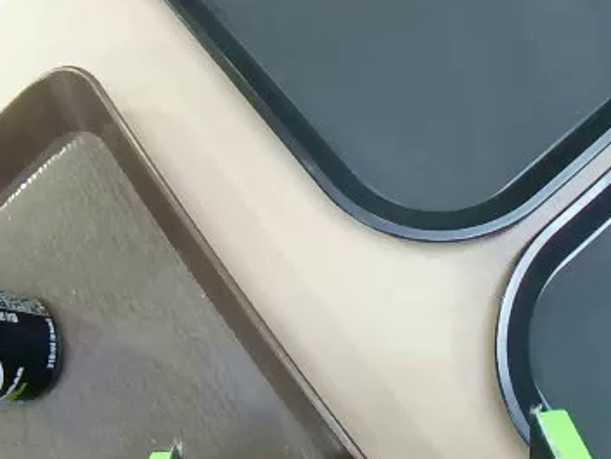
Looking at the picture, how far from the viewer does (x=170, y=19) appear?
28.3 cm

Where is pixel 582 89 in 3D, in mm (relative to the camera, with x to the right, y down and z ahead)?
(114, -59, 238)

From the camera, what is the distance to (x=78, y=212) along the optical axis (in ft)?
0.899

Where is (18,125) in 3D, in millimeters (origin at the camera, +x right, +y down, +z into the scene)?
(-135, -49, 272)

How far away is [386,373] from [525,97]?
0.124 metres

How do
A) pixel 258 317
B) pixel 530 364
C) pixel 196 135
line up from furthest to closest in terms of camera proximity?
1. pixel 196 135
2. pixel 258 317
3. pixel 530 364

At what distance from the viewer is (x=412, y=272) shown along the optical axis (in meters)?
0.241

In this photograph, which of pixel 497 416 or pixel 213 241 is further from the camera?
pixel 213 241

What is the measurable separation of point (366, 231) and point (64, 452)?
16.6 cm

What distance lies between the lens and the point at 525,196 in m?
0.235

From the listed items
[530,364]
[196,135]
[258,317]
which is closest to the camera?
[530,364]

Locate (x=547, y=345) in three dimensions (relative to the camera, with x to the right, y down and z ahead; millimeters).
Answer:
(92, 44, 225)

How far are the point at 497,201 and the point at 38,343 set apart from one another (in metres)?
0.195

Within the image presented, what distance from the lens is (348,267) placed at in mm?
246

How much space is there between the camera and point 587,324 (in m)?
0.223

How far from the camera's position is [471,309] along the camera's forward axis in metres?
0.234

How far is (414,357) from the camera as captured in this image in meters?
0.236

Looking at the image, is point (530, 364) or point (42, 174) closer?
point (530, 364)

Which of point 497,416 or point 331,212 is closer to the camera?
point 497,416

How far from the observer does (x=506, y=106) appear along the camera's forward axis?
243mm

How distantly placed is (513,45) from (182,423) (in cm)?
20.9

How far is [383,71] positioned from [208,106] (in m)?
0.077
